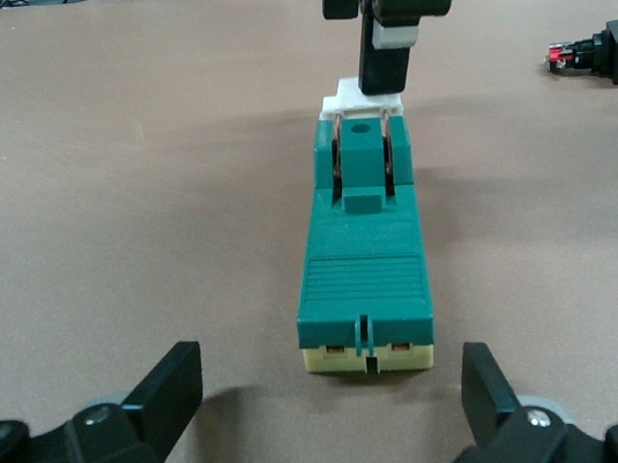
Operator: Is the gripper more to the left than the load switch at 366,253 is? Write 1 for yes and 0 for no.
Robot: 1
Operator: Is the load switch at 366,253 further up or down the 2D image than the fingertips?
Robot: In the 2D image, the load switch at 366,253 appears further up.
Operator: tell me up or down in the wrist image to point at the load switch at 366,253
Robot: Per the wrist feed, pointing the jaws at the load switch at 366,253 needs a move up.
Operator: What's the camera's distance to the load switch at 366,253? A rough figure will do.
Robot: The z-distance from the camera to the load switch at 366,253 is 16 centimetres.
